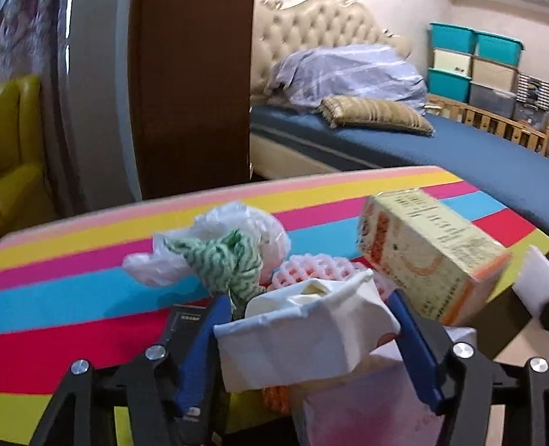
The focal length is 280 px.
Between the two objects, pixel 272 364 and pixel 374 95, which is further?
pixel 374 95

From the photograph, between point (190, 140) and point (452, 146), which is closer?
point (190, 140)

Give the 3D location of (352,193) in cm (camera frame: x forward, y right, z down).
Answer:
(38.3, 10.8, -4.2)

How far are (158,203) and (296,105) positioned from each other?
1.337 m

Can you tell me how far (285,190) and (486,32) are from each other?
139.05 inches

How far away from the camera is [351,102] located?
126.9 cm

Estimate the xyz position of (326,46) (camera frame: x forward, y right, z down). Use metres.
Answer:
(1.881, 0.361, -1.380)

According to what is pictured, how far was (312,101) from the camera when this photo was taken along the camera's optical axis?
1497mm

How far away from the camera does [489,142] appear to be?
1.404 m

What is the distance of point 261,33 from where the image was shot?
1582 millimetres

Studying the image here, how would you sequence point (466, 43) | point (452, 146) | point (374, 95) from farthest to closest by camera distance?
point (466, 43)
point (374, 95)
point (452, 146)

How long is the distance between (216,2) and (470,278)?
645 mm

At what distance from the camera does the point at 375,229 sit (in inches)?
7.40

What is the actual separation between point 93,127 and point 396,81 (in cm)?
191.5

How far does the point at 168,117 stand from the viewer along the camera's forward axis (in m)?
0.539

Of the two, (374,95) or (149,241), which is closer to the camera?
(149,241)

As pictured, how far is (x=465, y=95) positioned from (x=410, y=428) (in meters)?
3.673

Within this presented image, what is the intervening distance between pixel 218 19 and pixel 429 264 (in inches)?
24.01

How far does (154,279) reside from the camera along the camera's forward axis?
0.202 meters

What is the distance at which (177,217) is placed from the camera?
32.9 centimetres

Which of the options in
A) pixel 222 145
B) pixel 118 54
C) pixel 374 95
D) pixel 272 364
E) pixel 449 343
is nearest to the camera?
pixel 449 343

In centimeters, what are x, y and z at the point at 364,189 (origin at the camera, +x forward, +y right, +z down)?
(39.6, 13.0, -5.0)

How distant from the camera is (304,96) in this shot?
1504mm
